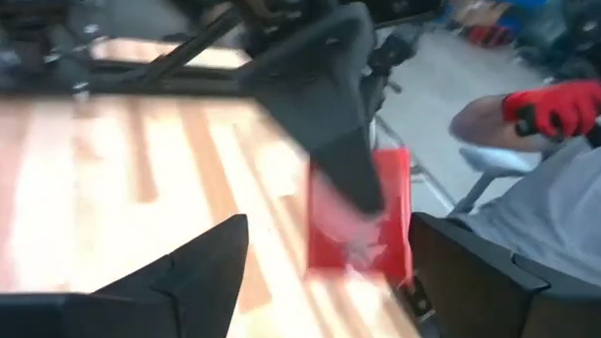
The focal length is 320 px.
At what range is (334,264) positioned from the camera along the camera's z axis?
0.456 ft

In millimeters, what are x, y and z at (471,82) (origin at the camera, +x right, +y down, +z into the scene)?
(2203, -1114, 4101)

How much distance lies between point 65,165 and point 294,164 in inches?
11.84

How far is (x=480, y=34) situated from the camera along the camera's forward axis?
5091 mm

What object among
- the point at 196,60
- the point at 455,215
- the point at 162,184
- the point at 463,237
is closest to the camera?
the point at 463,237

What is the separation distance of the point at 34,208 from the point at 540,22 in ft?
20.87

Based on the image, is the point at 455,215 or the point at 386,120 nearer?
the point at 455,215

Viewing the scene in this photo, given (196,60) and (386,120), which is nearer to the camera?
(196,60)

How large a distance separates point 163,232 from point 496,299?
1.158 feet

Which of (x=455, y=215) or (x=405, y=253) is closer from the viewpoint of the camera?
(x=405, y=253)

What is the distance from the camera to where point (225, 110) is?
56.7 centimetres

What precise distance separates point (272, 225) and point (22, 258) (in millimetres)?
249

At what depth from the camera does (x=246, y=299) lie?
33.2 cm

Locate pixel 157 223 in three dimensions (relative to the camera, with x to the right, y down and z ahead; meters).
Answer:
(-0.161, 0.062, 0.365)

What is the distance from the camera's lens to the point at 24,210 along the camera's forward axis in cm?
32.9

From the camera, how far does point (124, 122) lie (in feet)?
1.53

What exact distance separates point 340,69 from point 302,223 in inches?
12.59

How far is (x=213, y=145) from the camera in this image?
0.49m

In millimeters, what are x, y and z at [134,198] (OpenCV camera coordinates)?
(-195, 35, 378)

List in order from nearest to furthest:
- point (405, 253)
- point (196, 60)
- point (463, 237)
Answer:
point (463, 237), point (405, 253), point (196, 60)

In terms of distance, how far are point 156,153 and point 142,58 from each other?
0.26m

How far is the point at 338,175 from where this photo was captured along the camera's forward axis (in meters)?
0.14

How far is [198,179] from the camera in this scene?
0.43 meters
